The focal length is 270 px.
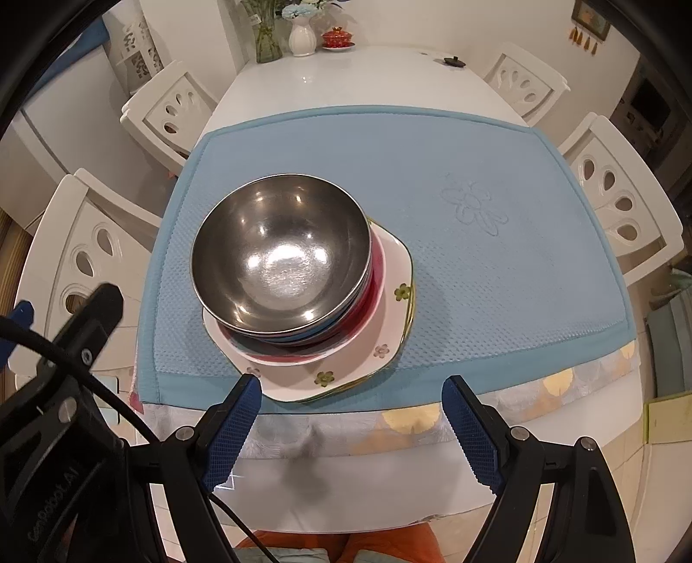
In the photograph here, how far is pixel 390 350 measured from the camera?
21.1 centimetres

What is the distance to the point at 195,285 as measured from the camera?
0.504 ft

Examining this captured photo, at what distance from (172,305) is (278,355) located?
20.4 cm

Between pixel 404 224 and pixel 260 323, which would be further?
pixel 404 224

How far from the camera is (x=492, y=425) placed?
0.073 m

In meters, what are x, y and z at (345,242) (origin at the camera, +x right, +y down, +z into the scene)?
(-0.001, -0.044, 0.179)

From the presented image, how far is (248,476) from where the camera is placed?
8.66 inches

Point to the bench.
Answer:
(346, 74)

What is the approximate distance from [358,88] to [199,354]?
609mm

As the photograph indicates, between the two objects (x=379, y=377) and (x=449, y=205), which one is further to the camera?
(x=449, y=205)

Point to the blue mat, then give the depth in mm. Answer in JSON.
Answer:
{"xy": [476, 156], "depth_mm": 362}

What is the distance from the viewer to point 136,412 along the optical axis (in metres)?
0.237

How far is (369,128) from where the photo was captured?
0.381 meters

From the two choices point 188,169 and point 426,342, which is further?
point 188,169

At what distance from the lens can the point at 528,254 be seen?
0.975ft

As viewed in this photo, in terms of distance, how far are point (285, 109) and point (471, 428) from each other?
1.925ft

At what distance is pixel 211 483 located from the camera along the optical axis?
0.197 feet

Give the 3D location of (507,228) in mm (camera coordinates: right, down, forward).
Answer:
(221, -108, 313)

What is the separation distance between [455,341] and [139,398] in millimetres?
372
